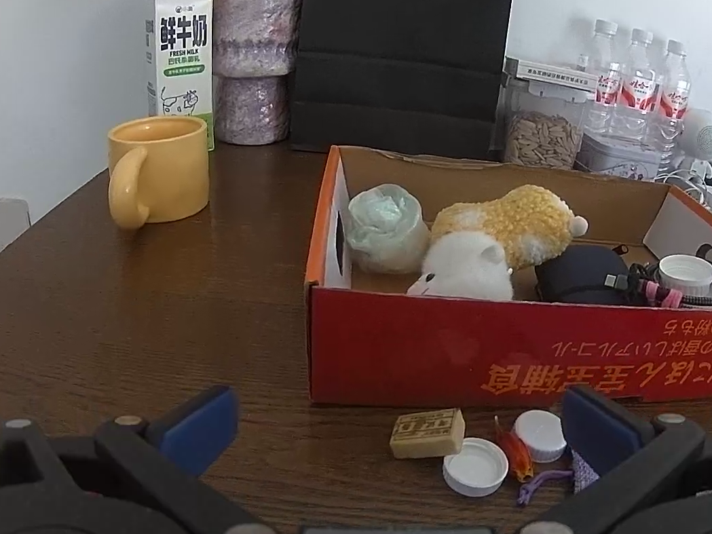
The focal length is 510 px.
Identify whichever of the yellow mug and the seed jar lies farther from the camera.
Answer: The seed jar
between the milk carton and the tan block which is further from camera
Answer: The milk carton
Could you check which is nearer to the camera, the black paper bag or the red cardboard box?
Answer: The red cardboard box
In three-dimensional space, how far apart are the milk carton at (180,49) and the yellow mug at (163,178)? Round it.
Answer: 9 inches
